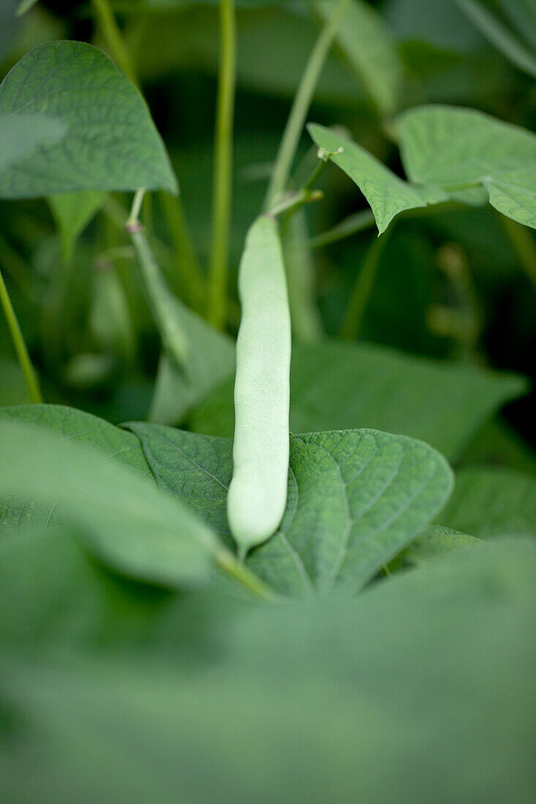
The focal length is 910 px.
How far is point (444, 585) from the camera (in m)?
0.237
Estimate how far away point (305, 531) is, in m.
0.270
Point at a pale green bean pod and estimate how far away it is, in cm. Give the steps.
Pixel: (261, 391)
Endpoints: (244, 555), (265, 217)
Apparent size = sqrt((265 - 244)^2 + (555 - 217)^2) = 339 px
Real size ≈ 10.6 cm
Depth = focal length * real size / apparent size = 910 * 10.6 / 339 = 28.5 cm
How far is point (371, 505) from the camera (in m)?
0.271
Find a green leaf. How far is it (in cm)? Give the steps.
Pixel: (377, 394)
Endpoints: (210, 394), (520, 394)
Apparent size = 520 - 210 = 310 px
Real size ≈ 14.1 cm
Depth = focal length * real size / apparent size = 910 * 14.1 / 310 = 41.4 cm
